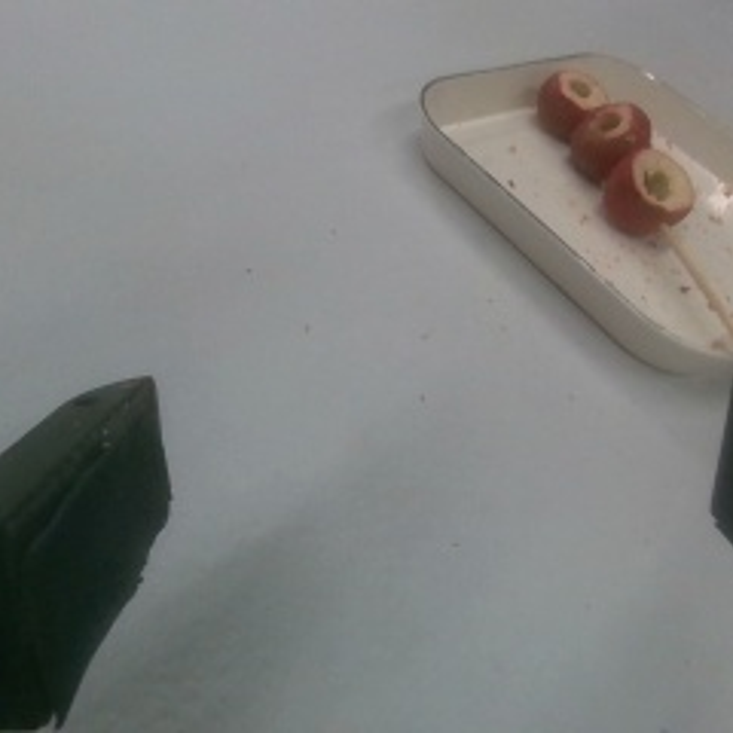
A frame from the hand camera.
**I'm curious how wide the small red fruit at (x=572, y=96) is. Report lengths in centimetres. Leave out the unit.**
2.9

**Estimate the real-world distance between the thin wooden stick at (x=670, y=236) and the small red fruit at (x=572, y=96). Report lengths in centimetres. Leave out the unit.**
7.2

